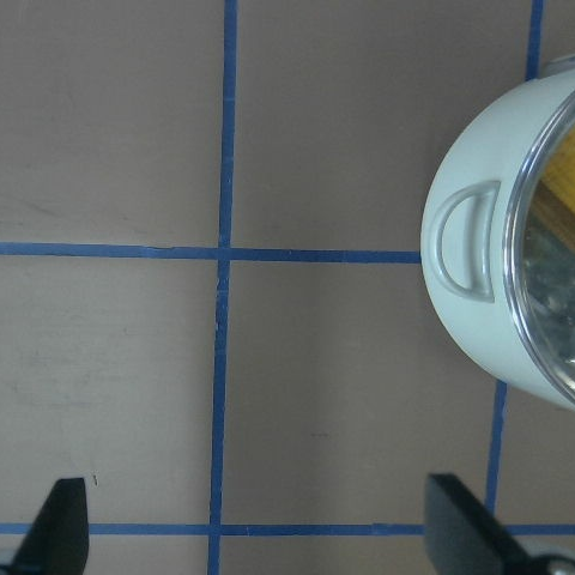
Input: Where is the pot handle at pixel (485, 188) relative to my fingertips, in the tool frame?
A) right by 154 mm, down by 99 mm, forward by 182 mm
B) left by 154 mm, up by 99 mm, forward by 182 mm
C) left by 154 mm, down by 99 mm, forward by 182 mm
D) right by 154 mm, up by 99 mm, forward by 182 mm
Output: D)
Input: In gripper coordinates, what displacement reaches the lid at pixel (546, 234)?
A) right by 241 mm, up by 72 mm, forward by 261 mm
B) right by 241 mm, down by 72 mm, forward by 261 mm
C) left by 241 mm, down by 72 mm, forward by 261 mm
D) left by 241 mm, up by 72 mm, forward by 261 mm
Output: A)
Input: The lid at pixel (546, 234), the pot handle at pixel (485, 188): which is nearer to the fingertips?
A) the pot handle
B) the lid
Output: A)
